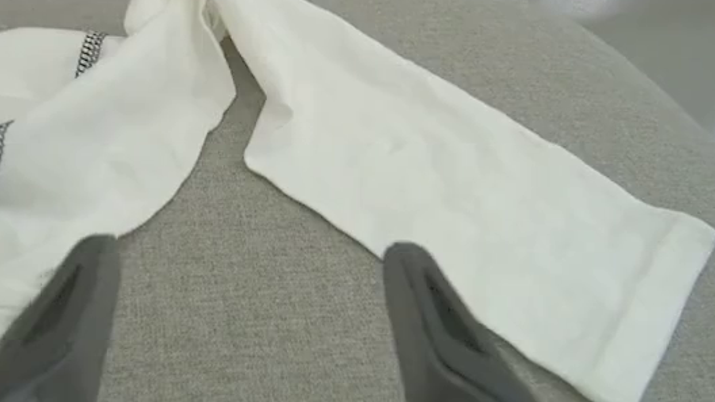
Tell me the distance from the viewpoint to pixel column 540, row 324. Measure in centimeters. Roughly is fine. The distance between the lens and pixel column 540, row 324 is 23 centimetres.
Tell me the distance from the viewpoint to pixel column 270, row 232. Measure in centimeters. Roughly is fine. The distance between the lens and pixel column 270, row 232 is 23 centimetres.
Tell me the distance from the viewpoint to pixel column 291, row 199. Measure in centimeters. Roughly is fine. The distance between the lens and pixel column 291, row 199 is 24 centimetres.
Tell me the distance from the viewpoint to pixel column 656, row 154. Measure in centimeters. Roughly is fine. The distance between the lens and pixel column 656, row 154 is 32 centimetres.
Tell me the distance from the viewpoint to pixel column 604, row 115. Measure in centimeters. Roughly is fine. The distance between the lens and pixel column 604, row 115 is 34 centimetres.
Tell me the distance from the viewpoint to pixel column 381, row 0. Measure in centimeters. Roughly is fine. The distance between the lens and pixel column 381, row 0 is 39 centimetres.
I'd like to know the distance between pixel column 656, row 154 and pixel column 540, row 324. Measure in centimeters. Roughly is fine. Pixel column 656, row 154 and pixel column 540, row 324 are 13 centimetres apart.
